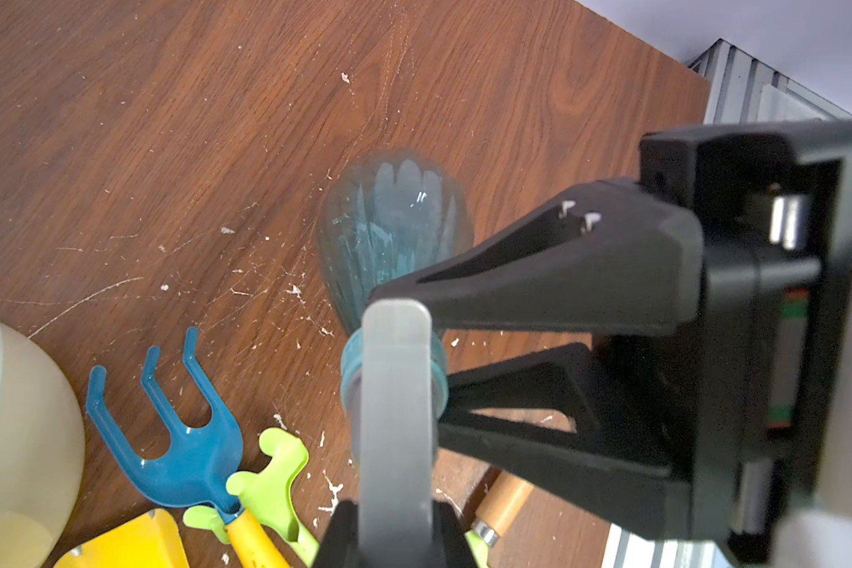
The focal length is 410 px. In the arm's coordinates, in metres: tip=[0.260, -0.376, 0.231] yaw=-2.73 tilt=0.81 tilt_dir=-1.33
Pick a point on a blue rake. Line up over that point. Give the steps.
Blue rake: at (183, 444)
Where the gripper would land: (389, 505)
Error right in the picture ~ -0.095 m
Error up in the picture ~ 0.004 m
Picture right, in the arm's axes = (cos(yaw), sin(yaw)) = (cos(-2.73), sin(-2.73)) = (-0.916, -0.400)
Picture up, in the arm's axes = (-sin(yaw), cos(yaw)) = (0.400, -0.916)
Move = error right * picture right + error up * picture up = -0.095 * (-0.916, -0.400) + 0.004 * (0.400, -0.916) = (0.089, 0.034) m
Goal = tip + move = (0.260, -0.376) + (0.089, 0.034) = (0.349, -0.342) m
Length of the move = sqrt(0.089**2 + 0.034**2) = 0.095 m
Lined up to begin with (within 0.02 m)? 0.095 >= 0.02, so no
